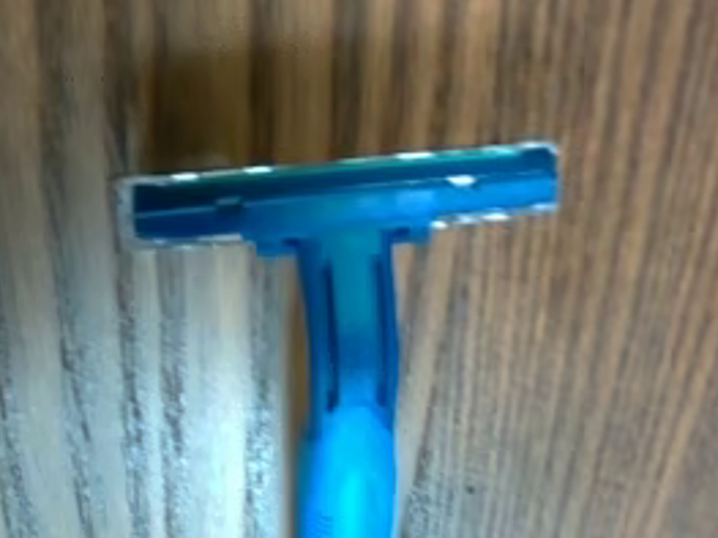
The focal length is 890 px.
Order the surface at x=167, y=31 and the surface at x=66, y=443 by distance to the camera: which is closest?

the surface at x=167, y=31

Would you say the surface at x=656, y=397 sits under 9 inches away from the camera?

yes

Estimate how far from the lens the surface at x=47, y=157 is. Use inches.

around 3.4 inches

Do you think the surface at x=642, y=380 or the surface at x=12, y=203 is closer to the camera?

the surface at x=12, y=203

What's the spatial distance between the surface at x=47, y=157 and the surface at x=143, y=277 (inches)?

around 0.7 inches

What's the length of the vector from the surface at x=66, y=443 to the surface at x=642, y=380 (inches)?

around 2.9 inches

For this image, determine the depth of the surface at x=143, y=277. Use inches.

around 3.8 inches

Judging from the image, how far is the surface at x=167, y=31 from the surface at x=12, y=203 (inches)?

around 1.0 inches

